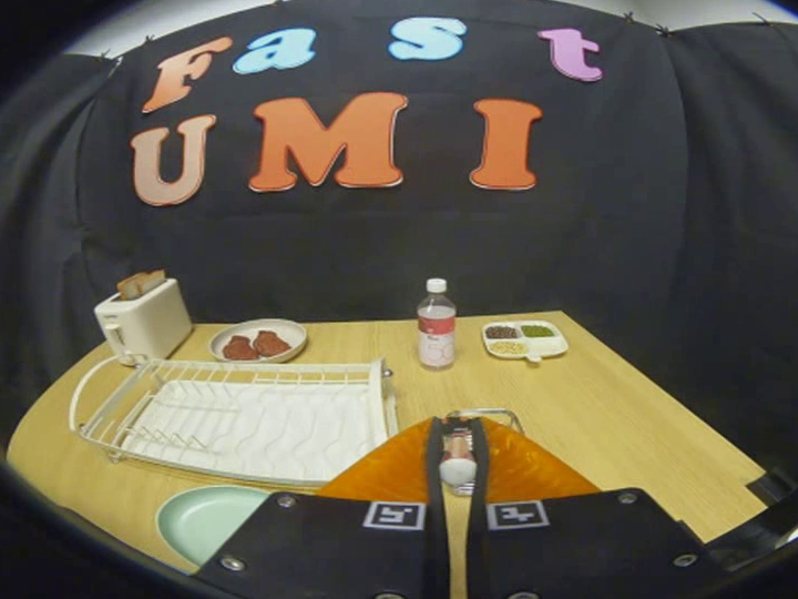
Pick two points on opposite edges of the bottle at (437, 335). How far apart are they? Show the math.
Actual size ≈ 15.5 cm
Endpoints: (437, 278), (437, 368)
Size in the image = 368 − 278 = 90 px
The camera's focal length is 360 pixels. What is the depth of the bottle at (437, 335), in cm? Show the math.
Distance from the camera = focal length × actual size / size in the image = 360 × 15.5 / 90 = 62.0 cm
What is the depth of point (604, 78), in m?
0.652
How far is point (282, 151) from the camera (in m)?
0.639
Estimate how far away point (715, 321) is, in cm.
66.9
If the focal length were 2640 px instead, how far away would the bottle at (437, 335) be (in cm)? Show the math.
Distance from the camera = focal length × actual size / size in the image = 2640 × 15.5 / 90 = 454.7 cm
